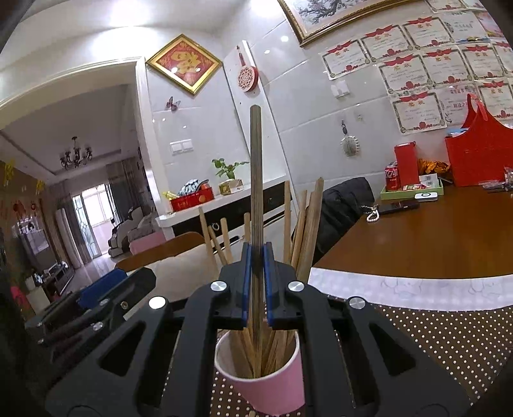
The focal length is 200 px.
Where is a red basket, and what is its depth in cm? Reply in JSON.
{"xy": [204, 196], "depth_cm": 111.5}
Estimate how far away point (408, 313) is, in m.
0.194
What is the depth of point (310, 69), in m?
1.042
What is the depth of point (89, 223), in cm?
400.9
